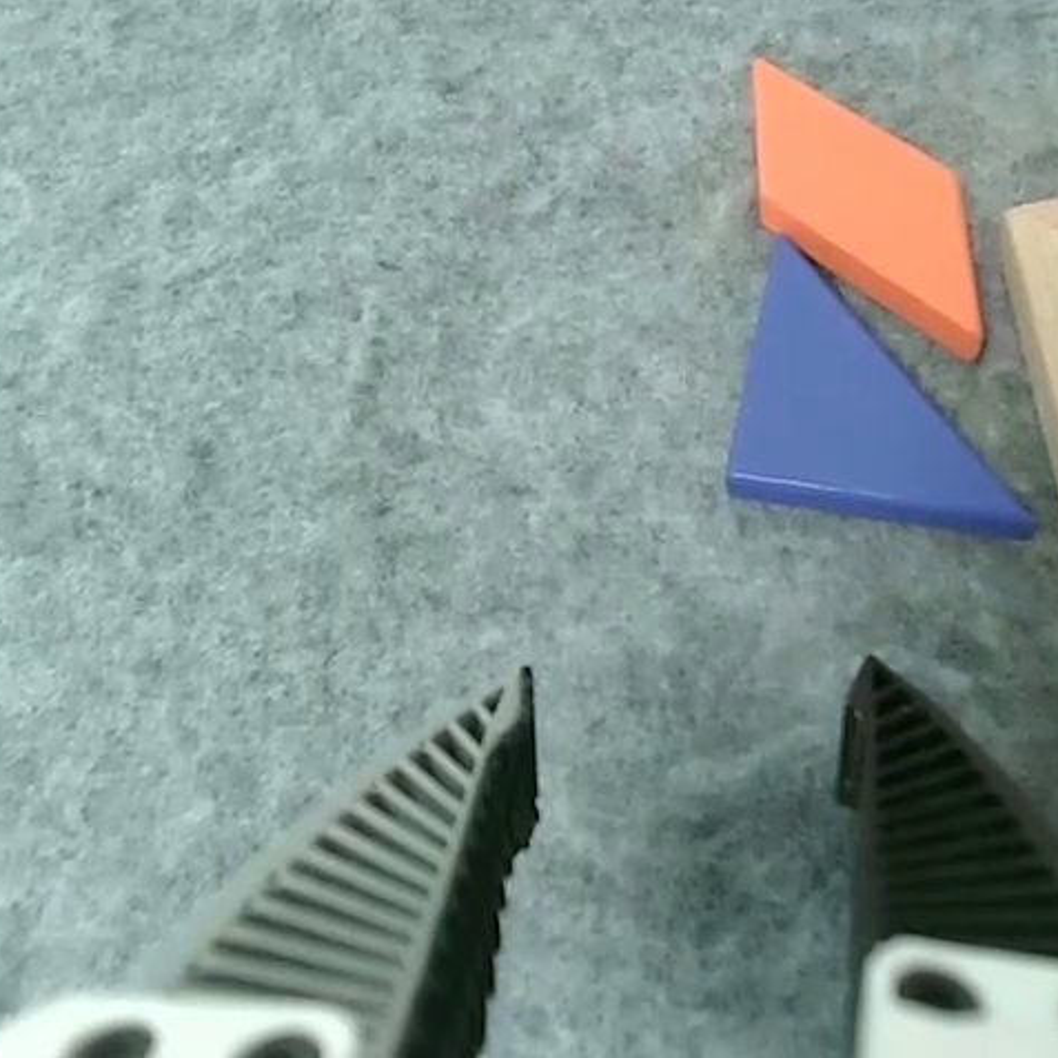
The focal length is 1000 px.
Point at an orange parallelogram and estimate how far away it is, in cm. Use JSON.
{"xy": [855, 194], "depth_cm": 17.6}
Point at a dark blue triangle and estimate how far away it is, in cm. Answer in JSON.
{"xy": [841, 435], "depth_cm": 16.2}
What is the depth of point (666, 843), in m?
0.155
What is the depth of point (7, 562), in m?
0.192
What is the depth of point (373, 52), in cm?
21.9
